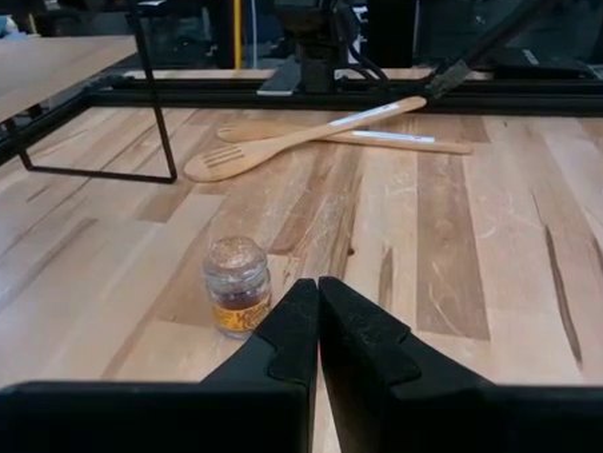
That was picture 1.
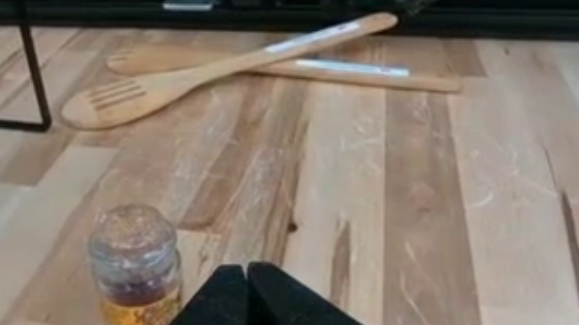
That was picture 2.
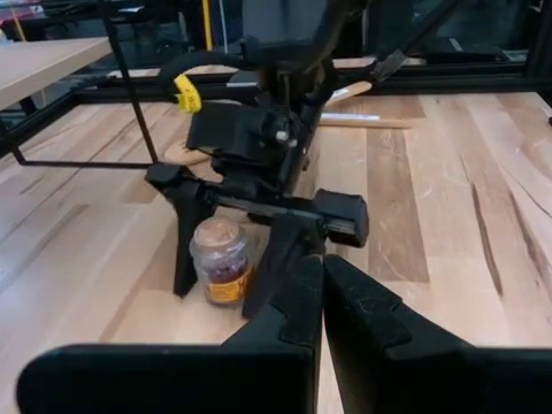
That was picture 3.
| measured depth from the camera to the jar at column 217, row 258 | 25 cm |
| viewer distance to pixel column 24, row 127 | 57 cm |
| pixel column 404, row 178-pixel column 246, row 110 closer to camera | pixel column 246, row 110 |
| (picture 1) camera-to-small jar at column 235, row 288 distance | 26 cm |
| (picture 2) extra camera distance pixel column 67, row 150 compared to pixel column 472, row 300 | 11 cm |
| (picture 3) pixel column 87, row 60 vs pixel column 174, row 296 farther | pixel column 87, row 60 |
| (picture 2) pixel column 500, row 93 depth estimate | 50 cm |
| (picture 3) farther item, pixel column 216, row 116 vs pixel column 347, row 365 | pixel column 216, row 116 |
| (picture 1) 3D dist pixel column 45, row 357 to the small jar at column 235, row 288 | 14 cm |
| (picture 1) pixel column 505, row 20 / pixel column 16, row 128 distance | 62 cm |
